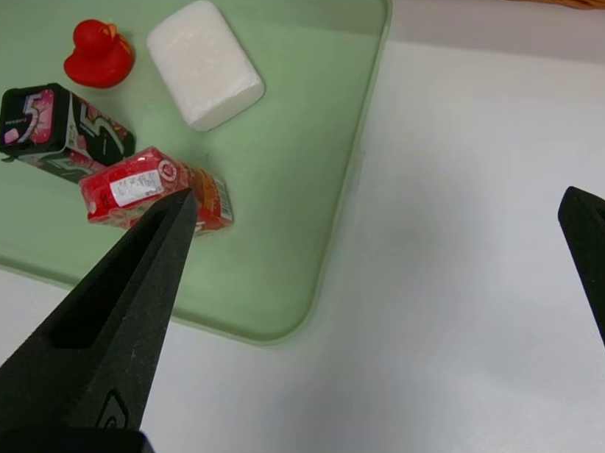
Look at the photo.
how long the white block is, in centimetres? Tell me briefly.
Estimated 8.8 cm.
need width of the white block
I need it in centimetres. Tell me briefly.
Best guess: 5.9 cm.
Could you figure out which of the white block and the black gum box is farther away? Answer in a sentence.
The white block is farther.
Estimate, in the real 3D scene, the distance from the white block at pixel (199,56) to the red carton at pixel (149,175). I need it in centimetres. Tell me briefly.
~12.8 cm
